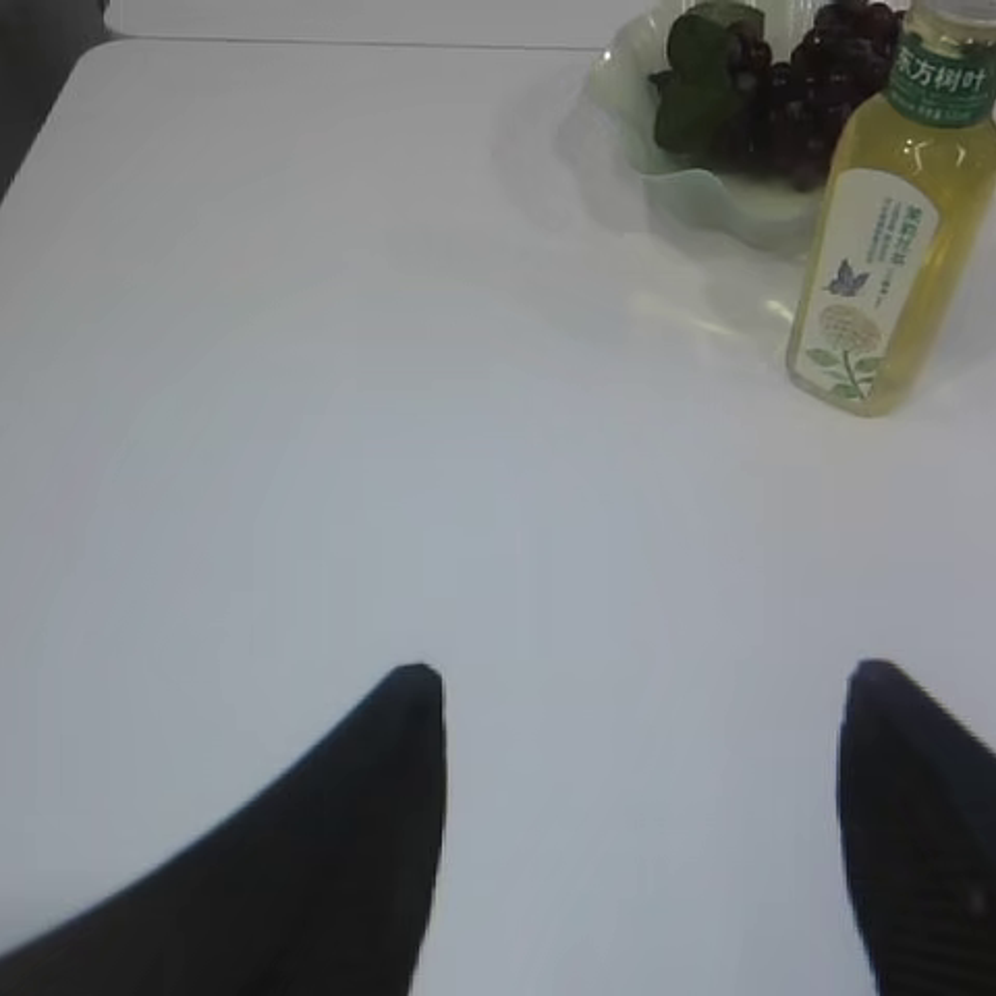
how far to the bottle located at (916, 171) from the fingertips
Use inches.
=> Looks like 12.1 inches.
